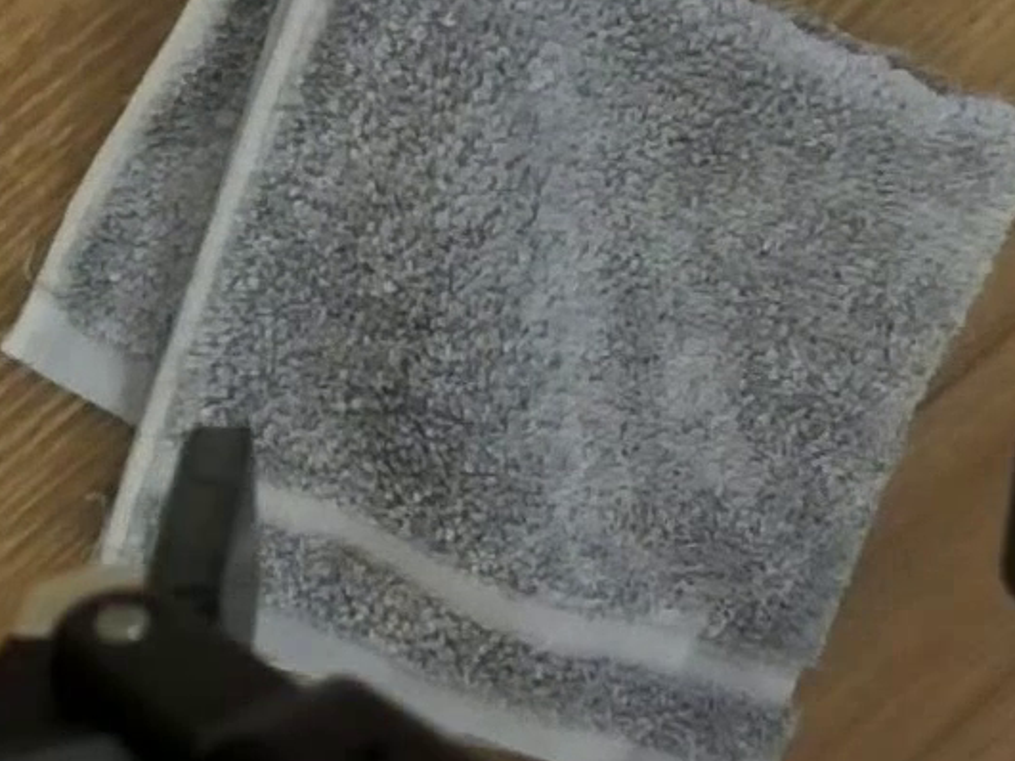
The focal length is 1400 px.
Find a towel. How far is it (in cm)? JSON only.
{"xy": [561, 283], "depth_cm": 29.8}
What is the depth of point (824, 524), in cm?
32.6
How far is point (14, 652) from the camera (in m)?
0.118
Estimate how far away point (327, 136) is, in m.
0.280
